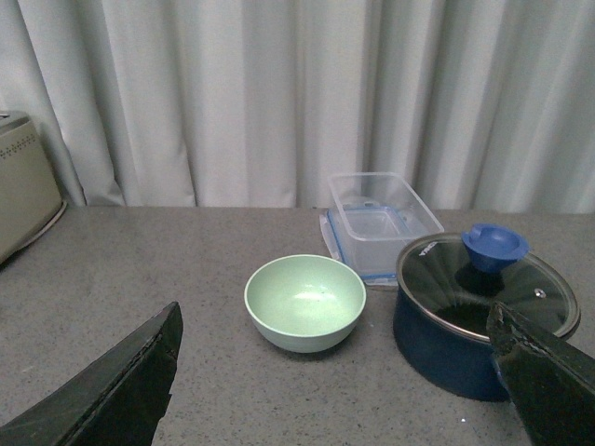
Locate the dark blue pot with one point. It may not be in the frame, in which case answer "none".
(465, 326)

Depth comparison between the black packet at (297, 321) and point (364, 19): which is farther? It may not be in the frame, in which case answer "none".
none

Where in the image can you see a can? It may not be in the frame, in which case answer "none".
none

